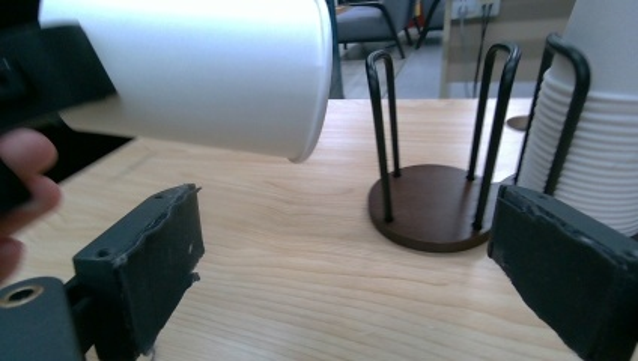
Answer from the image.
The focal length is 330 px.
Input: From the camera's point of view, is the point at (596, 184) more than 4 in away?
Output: yes
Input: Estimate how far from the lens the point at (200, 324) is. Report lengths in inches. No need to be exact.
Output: 9
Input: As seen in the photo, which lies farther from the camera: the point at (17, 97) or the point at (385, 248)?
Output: point at (385, 248)
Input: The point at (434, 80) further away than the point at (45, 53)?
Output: yes
